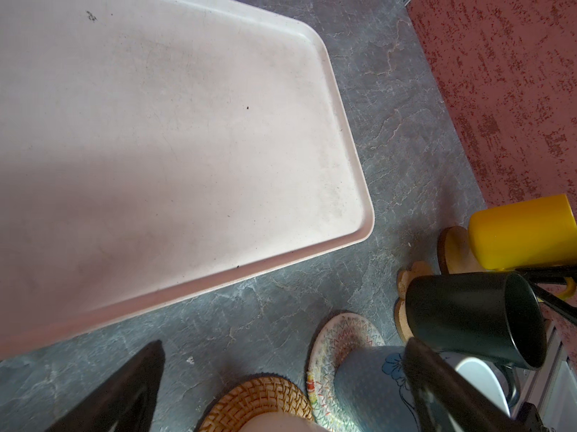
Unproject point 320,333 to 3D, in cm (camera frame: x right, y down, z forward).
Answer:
(3.0, 10.4, 23.3)

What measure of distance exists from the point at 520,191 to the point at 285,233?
1.748ft

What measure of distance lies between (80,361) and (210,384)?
85mm

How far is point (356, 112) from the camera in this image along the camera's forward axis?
1.142 feet

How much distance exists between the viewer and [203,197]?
0.685 ft

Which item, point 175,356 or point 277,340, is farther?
point 277,340

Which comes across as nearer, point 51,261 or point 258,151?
point 51,261

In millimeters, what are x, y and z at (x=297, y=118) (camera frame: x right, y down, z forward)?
(10, -106, 284)

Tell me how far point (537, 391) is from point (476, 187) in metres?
0.335

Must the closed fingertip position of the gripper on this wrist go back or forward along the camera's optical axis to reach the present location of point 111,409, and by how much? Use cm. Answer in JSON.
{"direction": "back", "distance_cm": 2.8}

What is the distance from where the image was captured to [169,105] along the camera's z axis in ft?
0.694

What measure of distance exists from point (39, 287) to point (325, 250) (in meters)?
0.215

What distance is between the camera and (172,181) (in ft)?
0.653

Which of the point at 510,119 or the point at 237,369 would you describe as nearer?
the point at 237,369

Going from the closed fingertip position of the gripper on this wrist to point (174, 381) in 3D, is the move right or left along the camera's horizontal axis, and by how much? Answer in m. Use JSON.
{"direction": "left", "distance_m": 0.079}

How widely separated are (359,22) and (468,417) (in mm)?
498

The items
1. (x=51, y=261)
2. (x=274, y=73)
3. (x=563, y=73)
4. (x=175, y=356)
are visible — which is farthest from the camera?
(x=563, y=73)

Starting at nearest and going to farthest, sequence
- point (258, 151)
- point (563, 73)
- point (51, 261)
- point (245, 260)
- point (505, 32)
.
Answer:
point (51, 261), point (245, 260), point (258, 151), point (563, 73), point (505, 32)

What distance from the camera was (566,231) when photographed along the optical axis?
10.42 inches

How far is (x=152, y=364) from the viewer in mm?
87

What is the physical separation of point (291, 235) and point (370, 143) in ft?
0.626

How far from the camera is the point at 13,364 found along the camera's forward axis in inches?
5.35

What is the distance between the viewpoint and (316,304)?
24.4cm

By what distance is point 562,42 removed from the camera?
40.6 cm

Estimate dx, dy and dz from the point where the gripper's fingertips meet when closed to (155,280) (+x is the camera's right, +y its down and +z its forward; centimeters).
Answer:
(-9.5, -0.6, 8.3)

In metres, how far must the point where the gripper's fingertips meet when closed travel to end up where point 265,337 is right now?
0.127

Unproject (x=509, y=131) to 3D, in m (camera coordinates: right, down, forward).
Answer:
(0.433, -0.155, 0.485)
